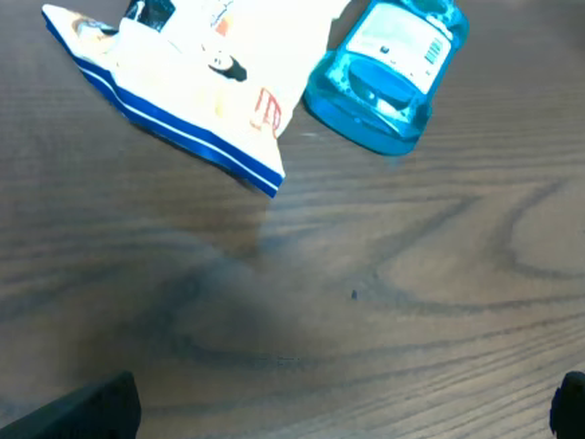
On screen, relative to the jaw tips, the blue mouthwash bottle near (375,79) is higher.
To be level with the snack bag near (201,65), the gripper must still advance 15 cm.
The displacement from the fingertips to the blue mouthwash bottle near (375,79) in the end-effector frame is 2 cm right, 5 cm up and 21 cm forward.
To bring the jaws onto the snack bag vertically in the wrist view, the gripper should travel 6 cm up.
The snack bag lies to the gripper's left.
